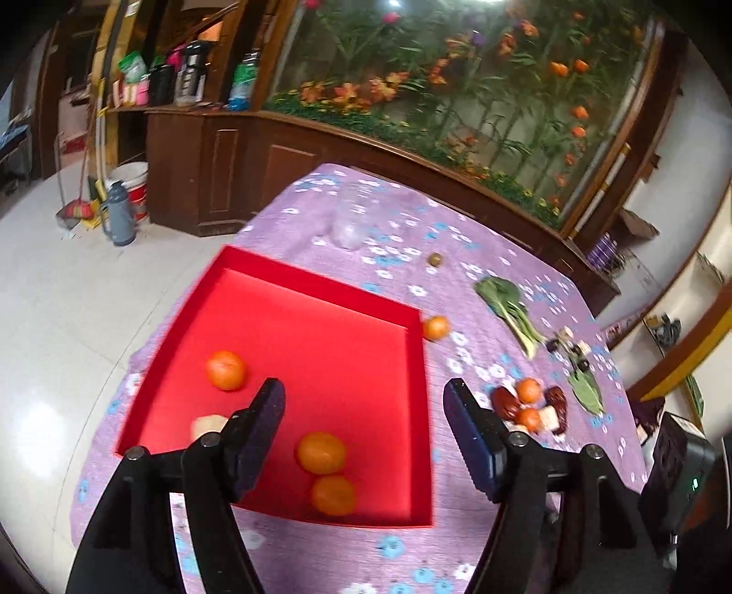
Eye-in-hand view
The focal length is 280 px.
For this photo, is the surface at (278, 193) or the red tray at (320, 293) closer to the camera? the red tray at (320, 293)
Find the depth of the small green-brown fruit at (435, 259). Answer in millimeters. around 473 millimeters
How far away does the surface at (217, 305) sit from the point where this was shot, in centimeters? around 25.9 centimeters
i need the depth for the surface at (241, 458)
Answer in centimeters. around 6.7 centimeters
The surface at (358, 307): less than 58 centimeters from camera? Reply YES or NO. YES
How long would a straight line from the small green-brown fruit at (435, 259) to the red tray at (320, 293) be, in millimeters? around 243 millimeters
